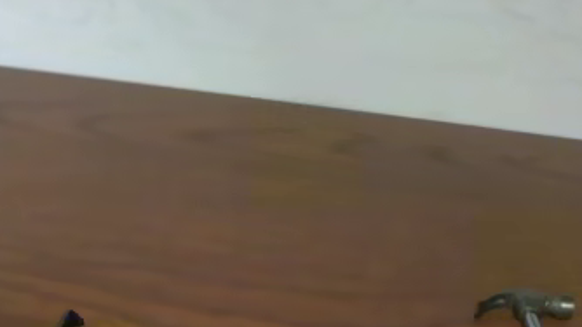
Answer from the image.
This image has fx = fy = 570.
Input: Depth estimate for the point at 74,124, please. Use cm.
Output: 54.0cm.
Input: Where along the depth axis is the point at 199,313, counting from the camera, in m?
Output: 0.339m.
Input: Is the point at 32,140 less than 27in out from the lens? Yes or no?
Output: Yes.
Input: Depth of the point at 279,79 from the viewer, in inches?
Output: 23.9in.
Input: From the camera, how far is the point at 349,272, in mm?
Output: 380mm.
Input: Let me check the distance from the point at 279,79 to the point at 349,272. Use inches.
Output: 11.2in.
